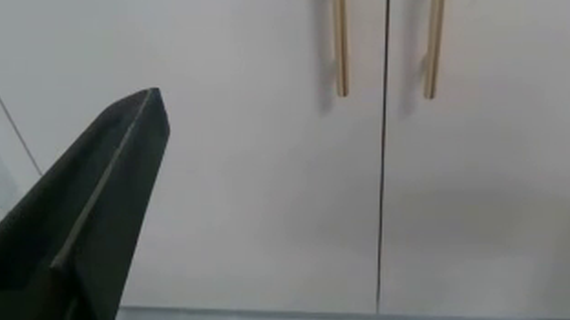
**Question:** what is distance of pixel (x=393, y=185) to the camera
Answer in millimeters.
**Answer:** Its depth is about 654 mm.

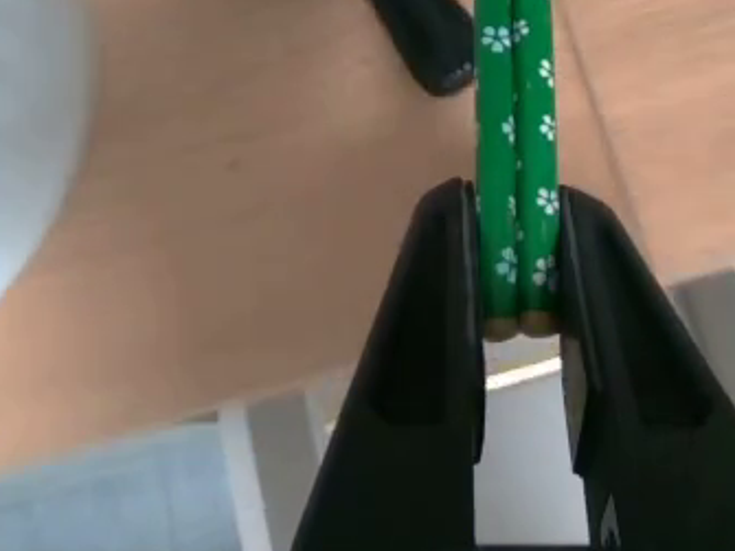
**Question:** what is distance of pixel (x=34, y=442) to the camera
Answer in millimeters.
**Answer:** Its depth is about 199 mm.

